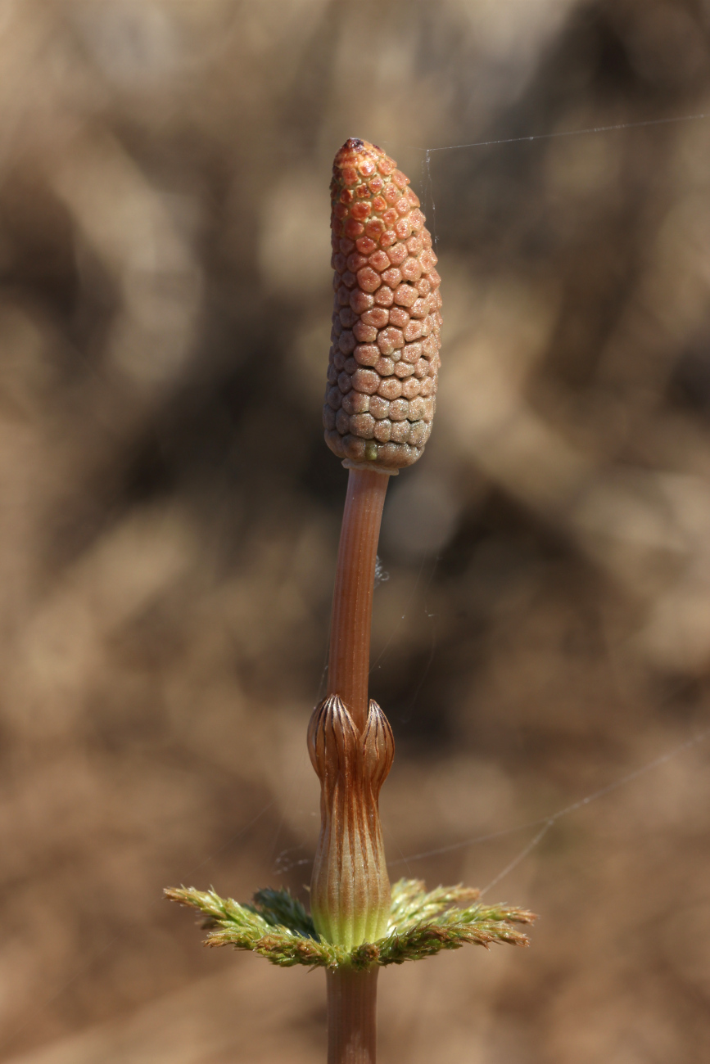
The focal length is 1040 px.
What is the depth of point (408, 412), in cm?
7.4
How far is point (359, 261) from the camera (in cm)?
7.2
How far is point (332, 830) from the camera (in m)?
0.078
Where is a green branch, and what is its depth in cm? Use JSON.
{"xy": [398, 946], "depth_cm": 7.6}
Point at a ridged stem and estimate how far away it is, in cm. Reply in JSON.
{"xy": [355, 592], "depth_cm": 7.9}
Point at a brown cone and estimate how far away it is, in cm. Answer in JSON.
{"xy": [380, 314], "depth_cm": 7.2}
